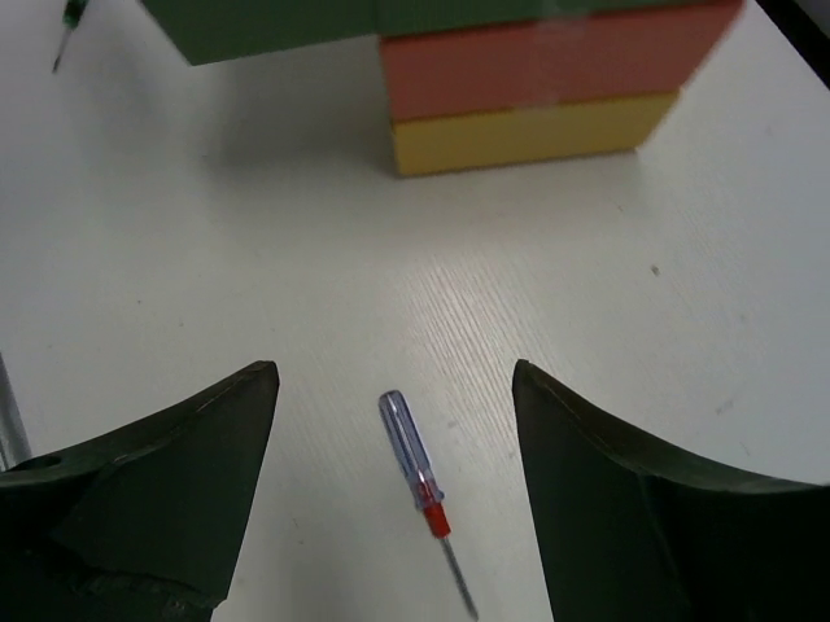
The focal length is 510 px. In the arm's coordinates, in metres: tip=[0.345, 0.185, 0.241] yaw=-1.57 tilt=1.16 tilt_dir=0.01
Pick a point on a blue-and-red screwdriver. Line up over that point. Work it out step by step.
Blue-and-red screwdriver: pixel (402, 430)
Spot straight below the gripper: (409, 426)
Gap right in the image ≈ -0.005 m
Gap up in the image ≈ -0.003 m
Image right, in the arm's axes = (cos(yaw), sin(yaw)) = (cos(-1.57), sin(-1.57)) = (0.001, -1.000)
Image up, in the arm's axes = (-sin(yaw), cos(yaw)) = (1.000, 0.001)
Move = gap right × image right + gap up × image up = -0.005 × (0.001, -1.000) + (-0.003) × (1.000, 0.001) = (-0.003, 0.005) m
Goal = tip + move = (0.345, 0.185) + (-0.003, 0.005) = (0.342, 0.190) m
Length of the move = √((-0.003)² + 0.005²) = 0.006 m
Lined up already (within 0.02 m)? 0.006 < 0.02, so yes
